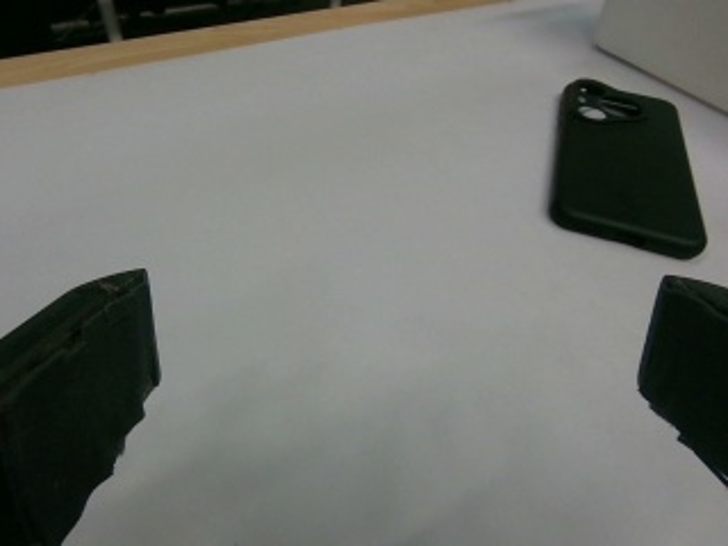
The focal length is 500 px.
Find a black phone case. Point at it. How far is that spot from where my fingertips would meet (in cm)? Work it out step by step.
Where the fingertips would meet: at (394, 306), depth: about 11.4 cm
Black phone case: at (624, 199), depth: about 26.4 cm
Ahead = object depth - fingertip depth = 26.4 - 11.4 = 15.0 cm
Right of the fingertips: about 13.6 cm
Down from the fingertips: about -4.8 cm
Total distance = sqrt(ahead^2 + right^2 + down^2) = sqrt(15.0^2 + 13.6^2 + (-4.8)^2) = 20.8 cm
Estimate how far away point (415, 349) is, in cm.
20.1
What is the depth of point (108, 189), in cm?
25.6
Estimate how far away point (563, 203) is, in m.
0.26
